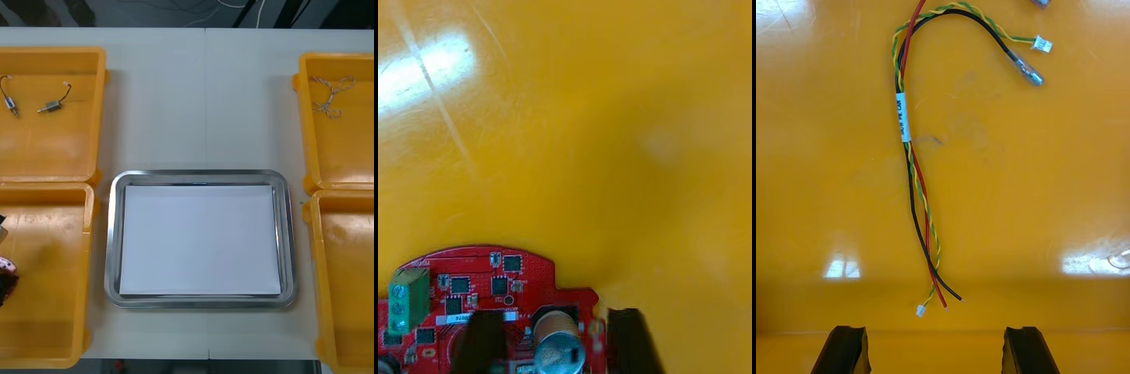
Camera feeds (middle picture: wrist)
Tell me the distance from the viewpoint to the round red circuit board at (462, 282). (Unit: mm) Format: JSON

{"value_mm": 111}

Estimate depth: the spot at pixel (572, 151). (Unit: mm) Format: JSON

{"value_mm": 109}

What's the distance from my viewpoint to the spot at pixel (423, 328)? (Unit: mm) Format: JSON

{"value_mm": 110}

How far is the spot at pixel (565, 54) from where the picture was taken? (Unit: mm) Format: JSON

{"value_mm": 102}

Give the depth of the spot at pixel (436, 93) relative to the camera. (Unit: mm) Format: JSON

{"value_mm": 99}

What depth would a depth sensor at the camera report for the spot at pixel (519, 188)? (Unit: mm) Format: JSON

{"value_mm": 110}

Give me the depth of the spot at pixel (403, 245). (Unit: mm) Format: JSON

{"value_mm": 110}

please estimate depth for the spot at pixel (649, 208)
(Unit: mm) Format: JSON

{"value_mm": 118}

